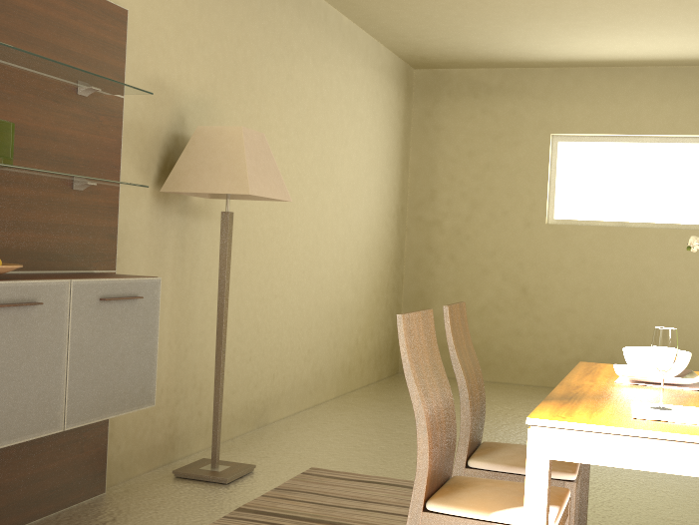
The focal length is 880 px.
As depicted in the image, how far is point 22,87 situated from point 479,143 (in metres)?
5.51

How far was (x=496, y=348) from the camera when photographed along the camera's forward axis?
27.5ft

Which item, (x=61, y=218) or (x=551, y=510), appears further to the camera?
(x=61, y=218)

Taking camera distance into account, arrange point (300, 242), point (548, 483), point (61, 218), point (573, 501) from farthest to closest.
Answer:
point (300, 242) > point (61, 218) > point (573, 501) > point (548, 483)

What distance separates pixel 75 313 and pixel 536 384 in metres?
5.68

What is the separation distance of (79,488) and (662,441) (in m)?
2.78

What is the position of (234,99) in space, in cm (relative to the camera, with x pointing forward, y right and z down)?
(527, -67, -96)

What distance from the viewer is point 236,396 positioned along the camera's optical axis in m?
5.50

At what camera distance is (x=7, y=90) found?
3.48 m

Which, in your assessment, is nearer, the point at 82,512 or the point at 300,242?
the point at 82,512

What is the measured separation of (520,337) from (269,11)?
4.10m

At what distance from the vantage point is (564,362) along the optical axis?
8142 mm

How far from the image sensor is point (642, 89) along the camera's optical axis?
7909 millimetres

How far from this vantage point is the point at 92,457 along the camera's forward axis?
13.5ft

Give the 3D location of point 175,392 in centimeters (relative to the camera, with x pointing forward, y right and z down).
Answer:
(483, -93, 70)

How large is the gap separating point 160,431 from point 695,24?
476 cm

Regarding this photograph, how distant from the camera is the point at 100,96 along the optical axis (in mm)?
4014

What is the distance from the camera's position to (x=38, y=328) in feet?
10.5

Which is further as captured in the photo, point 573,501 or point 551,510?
point 573,501

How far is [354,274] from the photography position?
7.37 m

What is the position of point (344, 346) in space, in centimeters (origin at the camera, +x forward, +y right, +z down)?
(724, -4, 69)

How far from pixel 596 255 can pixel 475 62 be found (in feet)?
6.93

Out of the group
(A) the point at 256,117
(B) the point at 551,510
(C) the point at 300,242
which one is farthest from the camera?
(C) the point at 300,242
